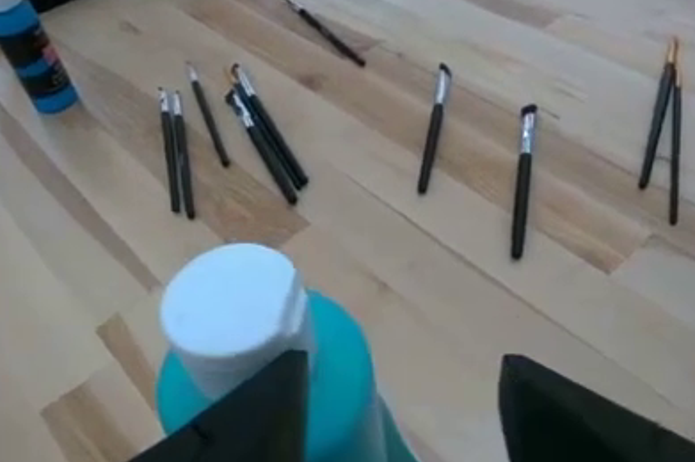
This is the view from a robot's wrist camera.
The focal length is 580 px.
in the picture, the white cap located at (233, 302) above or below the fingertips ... Above
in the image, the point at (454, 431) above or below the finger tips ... Below
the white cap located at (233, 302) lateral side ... Left
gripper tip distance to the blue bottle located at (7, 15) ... 41.9 centimeters
